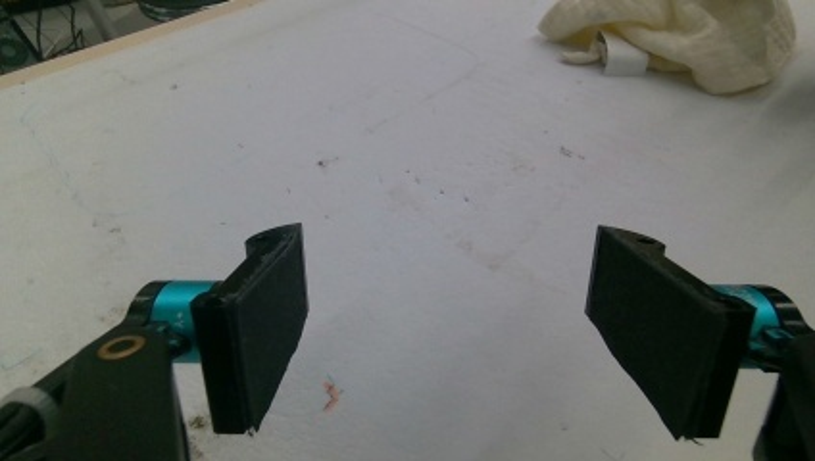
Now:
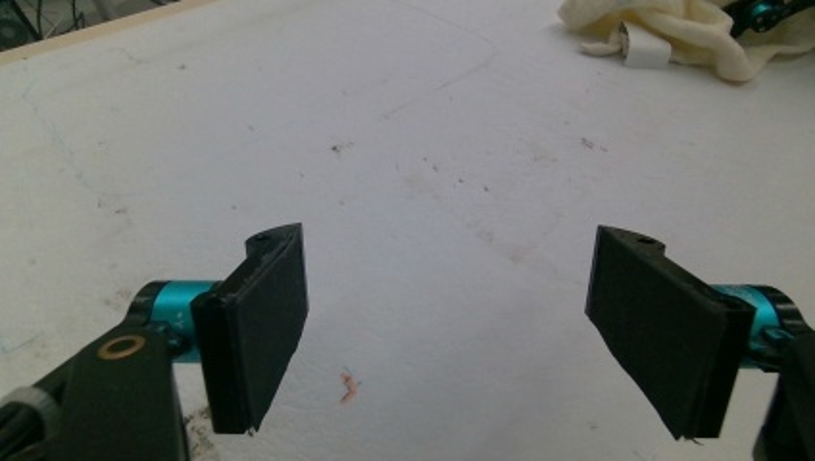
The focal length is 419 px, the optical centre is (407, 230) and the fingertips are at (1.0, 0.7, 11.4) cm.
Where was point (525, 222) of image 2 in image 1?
[503, 231]
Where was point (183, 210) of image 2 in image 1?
[175, 227]
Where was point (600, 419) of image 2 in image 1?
[571, 421]
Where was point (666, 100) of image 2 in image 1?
[643, 108]
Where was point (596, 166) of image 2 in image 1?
[574, 174]
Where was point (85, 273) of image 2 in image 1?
[81, 291]
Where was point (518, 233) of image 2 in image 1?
[496, 242]
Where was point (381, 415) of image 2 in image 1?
[362, 422]
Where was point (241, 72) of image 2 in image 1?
[231, 90]
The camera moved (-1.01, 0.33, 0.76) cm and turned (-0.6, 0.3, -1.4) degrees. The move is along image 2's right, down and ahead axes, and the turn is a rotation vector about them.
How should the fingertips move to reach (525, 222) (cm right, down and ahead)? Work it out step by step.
Match in image 1: (503, 231)
Lens distortion: small
Corrected for the turn = (503, 231) rotated by (0.6, -0.3, 1.4) degrees = (501, 229)
Disparity in x = 501 - 525 = -24 px
Pixels from centre = 501 - 407 = 94 px
Depth = (focal length × move right - pixels from centre × move ahead) / disparity = (419 × (-1.01) - 94 × 0.76) / (-24) = (-423.19 - 71.44) / (-24) = -494.63 / (-24) = 20.6 cm
Right of the camera = (x - centre x) × depth / focal length = (525 - 407) × 20.6 / 419 = 5.8 cm
Down from the camera = (y - centre y) × depth / focal length = (222 - 230) × 20.6 / 419 = -0.4 cm
Offset = (right, down, depth) - fingertips = (5.8, -0.4, 20.6) - (1.0, 0.7, 11.4) = (4.8, -1.1, 9.2) cm
Is that point where the fingertips would close? no
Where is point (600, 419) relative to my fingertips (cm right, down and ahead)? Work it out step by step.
Match in image 1: (571, 421)
Lens distortion: small
Corrected for the turn = (571, 421) rotated by (0.6, -0.3, 1.4) degrees = (563, 419)
Disparity in x = 563 - 600 = -37 px
Pixels from centre = 563 - 407 = 156 px
Depth = (focal length × move right - pixels from centre × move ahead) / disparity = (419 × (-1.01) - 156 × 0.76) / (-37) = (-423.19 - 118.56) / (-37) = -541.75 / (-37) = 14.6 cm
Right of the camera = (x - centre x) × depth / focal length = (600 - 407) × 14.6 / 419 = 6.7 cm
Down from the camera = (y - centre y) × depth / focal length = (419 - 230) × 14.6 / 419 = 6.6 cm
Offset = (right, down, depth) - fingertips = (6.7, 6.6, 14.6) - (1.0, 0.7, 11.4) = (5.7, 5.9, 3.2) cm
Is that point where the fingertips would close? no
